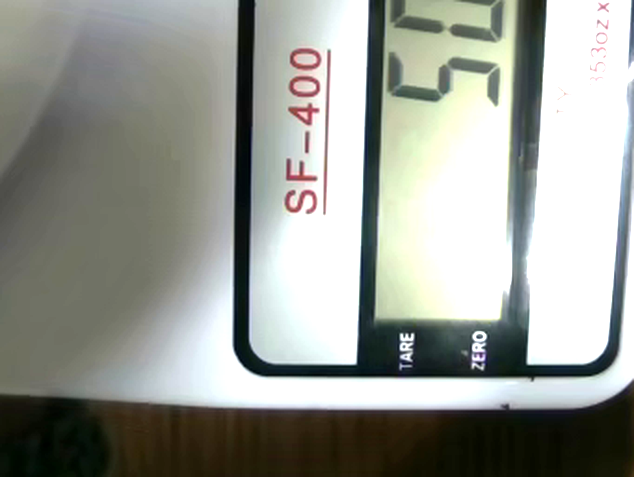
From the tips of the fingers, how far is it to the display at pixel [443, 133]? 4.8 cm
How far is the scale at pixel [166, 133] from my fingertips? 5.7 cm
